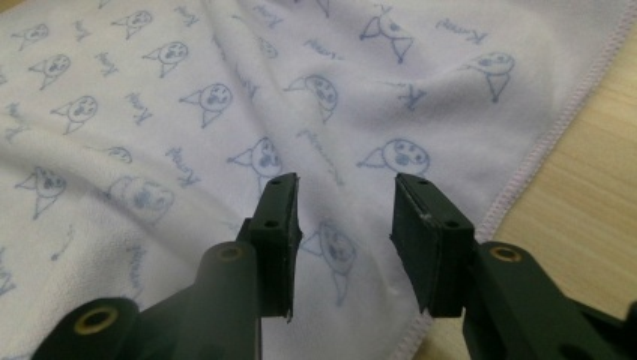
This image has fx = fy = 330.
> How far away does the surface at (71, 218) sit from the point where this was shot in mm? Digits only.
152
> How far away does the surface at (132, 212) sit from the point where this was shot in mm? Digits only.
139
> How far away does the surface at (437, 267) sit from the point where this was shot in mm? Digits only.
71
